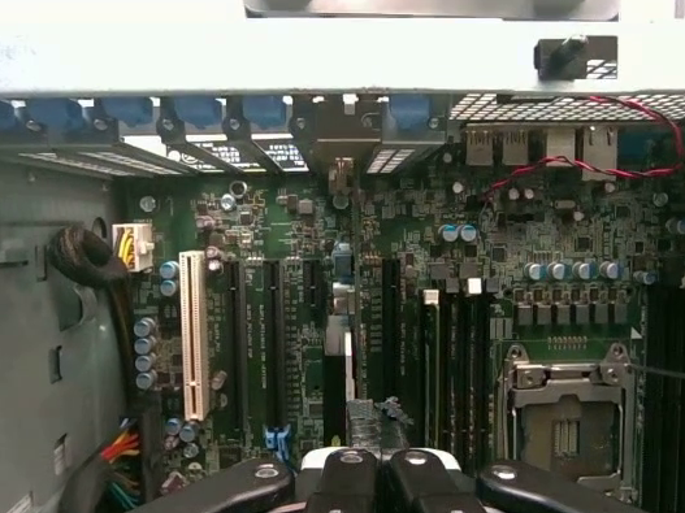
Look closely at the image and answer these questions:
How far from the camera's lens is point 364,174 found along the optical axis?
264 mm

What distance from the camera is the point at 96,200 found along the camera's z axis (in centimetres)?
24.7

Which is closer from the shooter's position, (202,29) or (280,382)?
(202,29)

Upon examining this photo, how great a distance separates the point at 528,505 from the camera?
0.299ft

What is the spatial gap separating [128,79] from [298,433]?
21.0 cm

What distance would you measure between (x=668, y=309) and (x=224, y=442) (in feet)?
0.82

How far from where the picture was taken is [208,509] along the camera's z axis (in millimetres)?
88

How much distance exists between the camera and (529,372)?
0.27 metres

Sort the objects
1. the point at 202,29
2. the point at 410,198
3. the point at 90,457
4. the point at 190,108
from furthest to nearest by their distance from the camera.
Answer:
1. the point at 410,198
2. the point at 90,457
3. the point at 190,108
4. the point at 202,29

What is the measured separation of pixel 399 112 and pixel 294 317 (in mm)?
150

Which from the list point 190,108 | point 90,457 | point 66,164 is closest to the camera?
point 190,108

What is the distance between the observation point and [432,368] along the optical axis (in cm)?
26.9

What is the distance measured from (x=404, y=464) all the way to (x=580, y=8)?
0.909ft

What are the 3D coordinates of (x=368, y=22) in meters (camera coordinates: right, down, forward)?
(0.006, -0.053, 0.115)

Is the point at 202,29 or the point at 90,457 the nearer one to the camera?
the point at 202,29

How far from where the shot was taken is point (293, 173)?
0.26m

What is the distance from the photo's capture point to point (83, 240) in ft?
0.71

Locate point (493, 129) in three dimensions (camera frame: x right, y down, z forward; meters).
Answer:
(0.073, -0.061, 0.245)

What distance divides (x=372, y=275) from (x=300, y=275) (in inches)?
1.48

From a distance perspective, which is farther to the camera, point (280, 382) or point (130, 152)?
point (280, 382)

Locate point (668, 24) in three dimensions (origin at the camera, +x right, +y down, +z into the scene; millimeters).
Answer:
(76, -54, 117)

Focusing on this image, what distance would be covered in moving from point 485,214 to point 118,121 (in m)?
0.18

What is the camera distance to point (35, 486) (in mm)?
196
